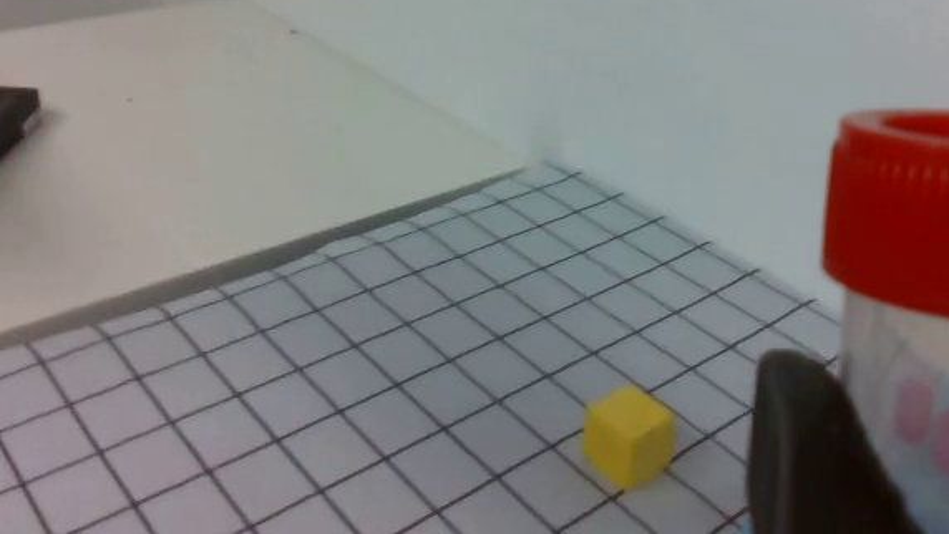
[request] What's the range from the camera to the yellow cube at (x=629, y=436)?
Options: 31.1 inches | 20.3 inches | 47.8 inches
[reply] 20.3 inches
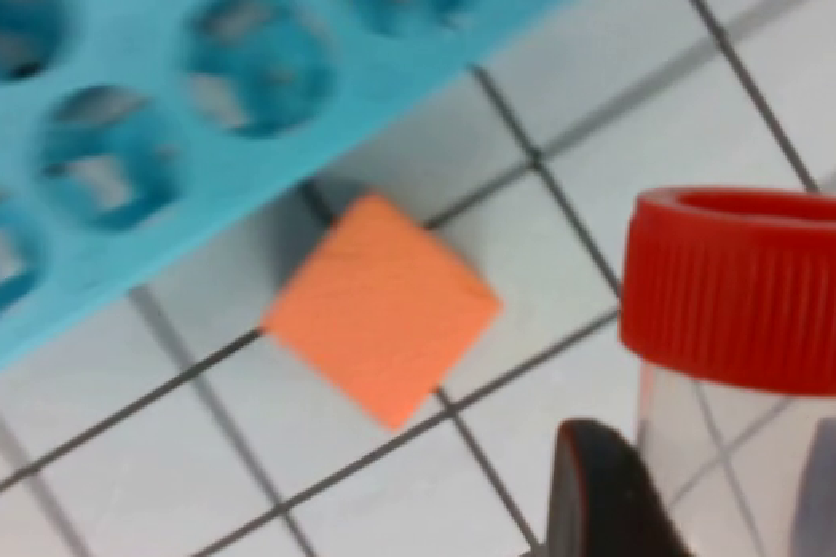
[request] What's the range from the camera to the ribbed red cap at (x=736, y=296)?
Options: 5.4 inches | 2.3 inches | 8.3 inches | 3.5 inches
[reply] 3.5 inches
